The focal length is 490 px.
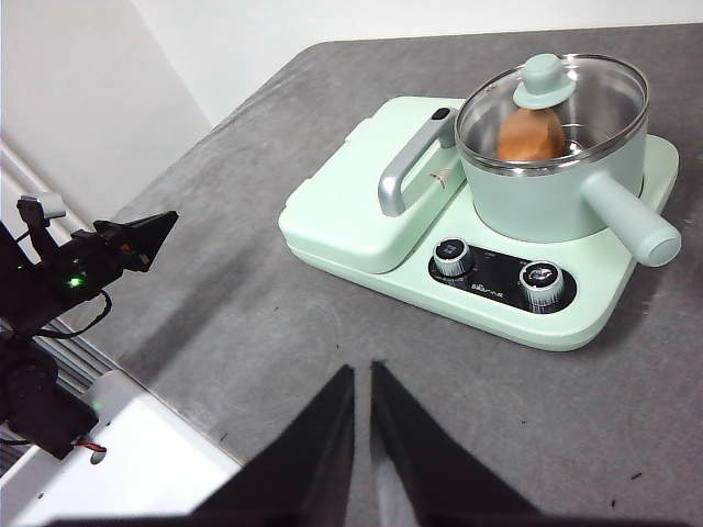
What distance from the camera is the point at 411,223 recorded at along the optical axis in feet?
1.59

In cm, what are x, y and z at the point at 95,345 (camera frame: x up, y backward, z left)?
(-11.1, -66.1, 35.2)

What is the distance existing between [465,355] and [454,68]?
547 millimetres

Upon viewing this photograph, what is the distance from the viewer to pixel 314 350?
20.69 inches

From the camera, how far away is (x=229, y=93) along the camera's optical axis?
4.759ft

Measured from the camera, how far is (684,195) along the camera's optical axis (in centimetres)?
49.3

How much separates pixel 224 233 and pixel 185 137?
39.09 inches

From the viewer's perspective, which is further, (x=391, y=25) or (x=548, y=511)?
(x=391, y=25)

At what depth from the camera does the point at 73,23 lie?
4.171 feet

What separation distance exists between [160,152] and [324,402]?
1.61m

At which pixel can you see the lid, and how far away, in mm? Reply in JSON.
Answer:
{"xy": [599, 104], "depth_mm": 440}

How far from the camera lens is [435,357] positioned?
0.47 metres

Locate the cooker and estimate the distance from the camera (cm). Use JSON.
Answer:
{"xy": [363, 235], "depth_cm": 49.1}

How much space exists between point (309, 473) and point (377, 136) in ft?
1.83

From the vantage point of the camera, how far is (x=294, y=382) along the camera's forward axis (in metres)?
0.51

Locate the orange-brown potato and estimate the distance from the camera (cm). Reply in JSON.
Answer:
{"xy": [529, 134], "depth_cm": 42.4}

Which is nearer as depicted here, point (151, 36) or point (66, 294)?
point (66, 294)

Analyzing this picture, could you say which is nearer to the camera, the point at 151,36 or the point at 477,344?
the point at 477,344

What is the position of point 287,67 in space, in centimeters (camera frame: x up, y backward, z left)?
(42.2, -107.6, 15.8)

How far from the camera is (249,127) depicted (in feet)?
3.08
